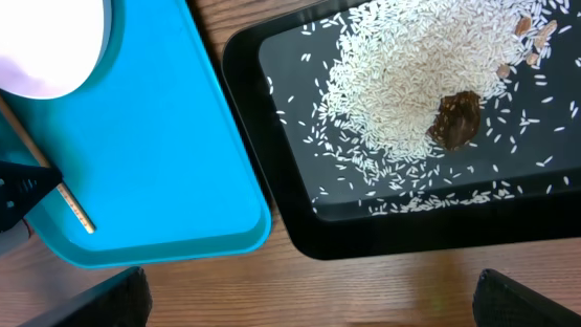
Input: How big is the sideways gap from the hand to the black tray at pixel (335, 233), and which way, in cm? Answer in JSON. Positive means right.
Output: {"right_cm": 2.1}
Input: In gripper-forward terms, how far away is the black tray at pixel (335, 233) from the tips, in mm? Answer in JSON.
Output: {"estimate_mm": 177}
